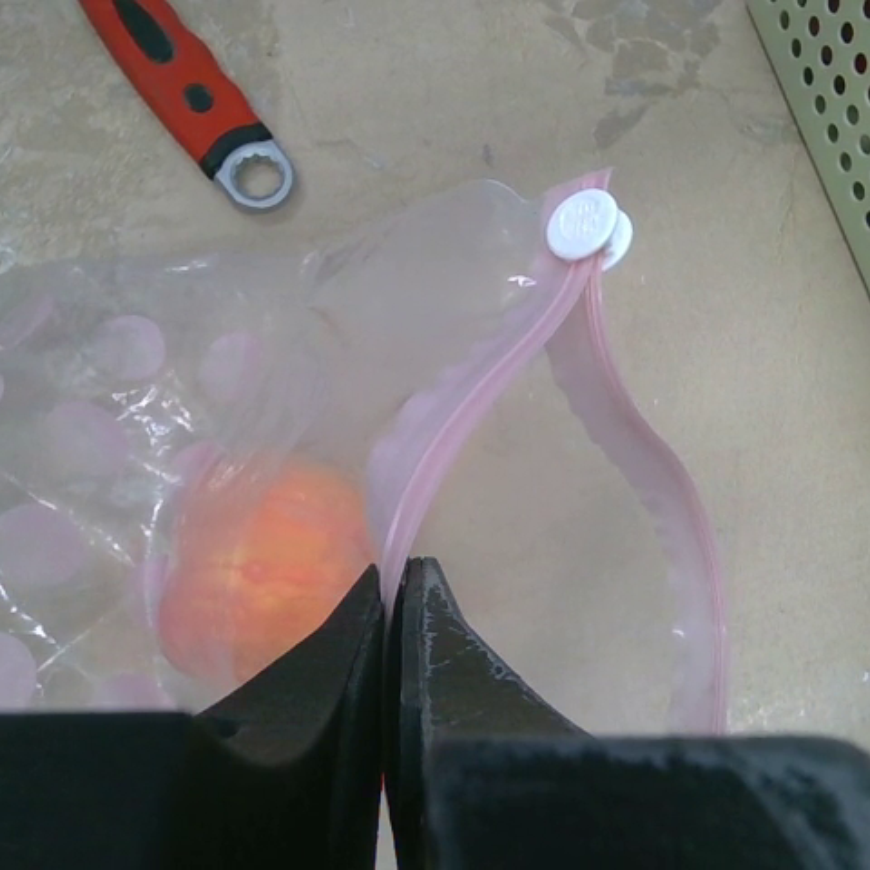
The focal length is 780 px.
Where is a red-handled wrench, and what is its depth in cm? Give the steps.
Pixel: (165, 58)
Edges: (160, 117), (222, 70)
Span in pixels = sqrt((222 - 160)^2 + (117 - 70)^2) = 78 px
Real span ≈ 3.4 cm
Depth = focal length * real span / span in pixels = 780 * 3.4 / 78 = 34.0 cm
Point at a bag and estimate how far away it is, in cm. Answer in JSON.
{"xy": [116, 454], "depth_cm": 30.3}
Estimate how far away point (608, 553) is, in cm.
34.0
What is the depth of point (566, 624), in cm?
33.3
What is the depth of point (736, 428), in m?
0.355
